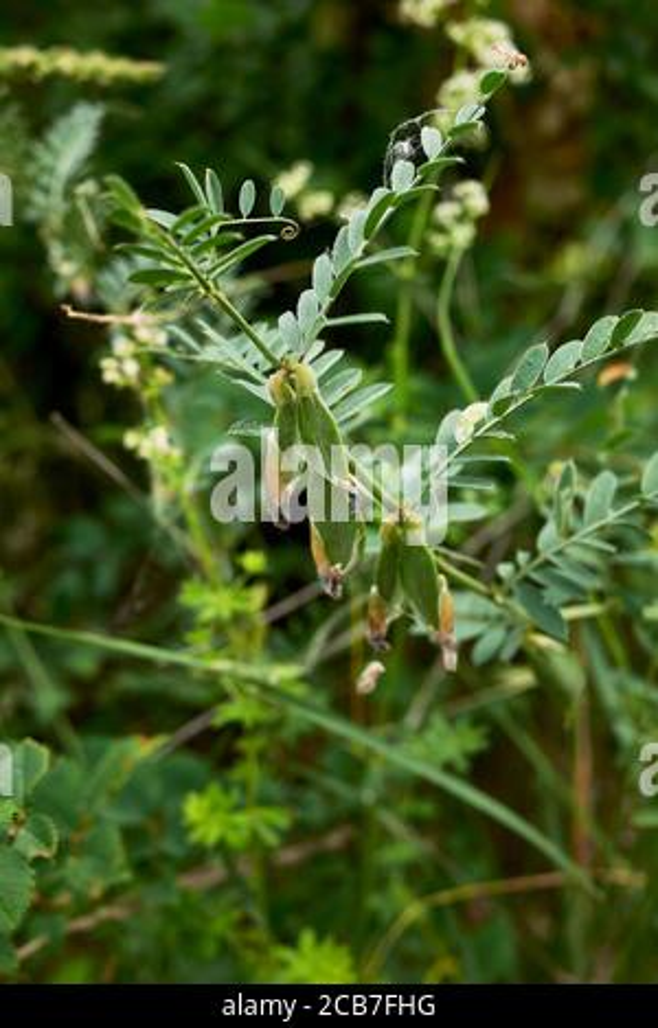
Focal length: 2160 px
Figure out the length of the pea pod seen at (281,443). Answer in centimeters. Leave out the unit.
=> 3.0
open gripper how much for the green seed pod seen at (319,426)? Answer in centimeters. Leave out the unit.
=> 0.7
